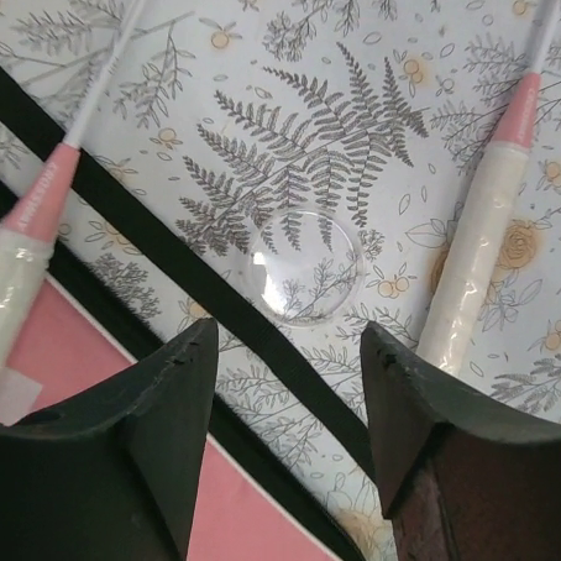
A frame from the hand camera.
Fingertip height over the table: 11.2 cm
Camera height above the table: 25.6 cm
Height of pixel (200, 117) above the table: 0.0 cm
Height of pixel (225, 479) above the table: 1.6 cm
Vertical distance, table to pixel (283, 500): 1.6 cm
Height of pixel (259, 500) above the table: 1.7 cm
